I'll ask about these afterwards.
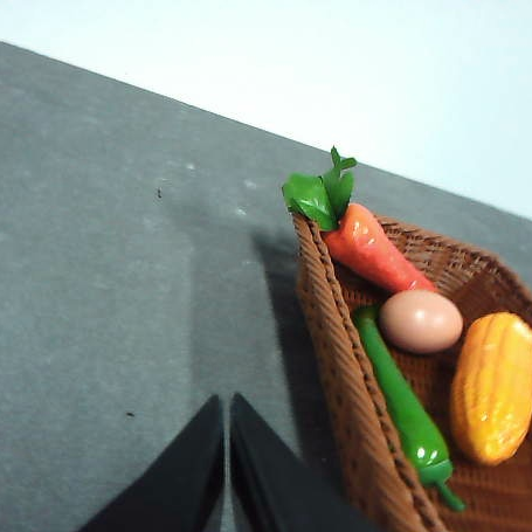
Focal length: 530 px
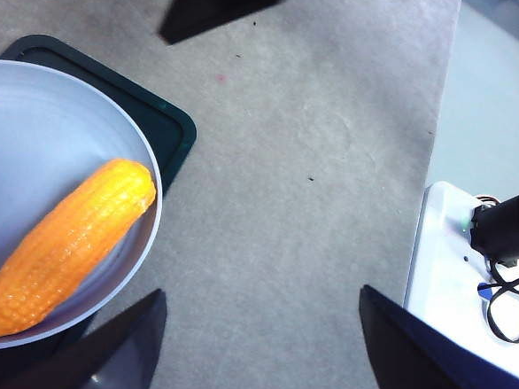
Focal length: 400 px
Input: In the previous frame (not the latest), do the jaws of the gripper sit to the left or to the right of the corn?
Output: left
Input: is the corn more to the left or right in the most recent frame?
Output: left
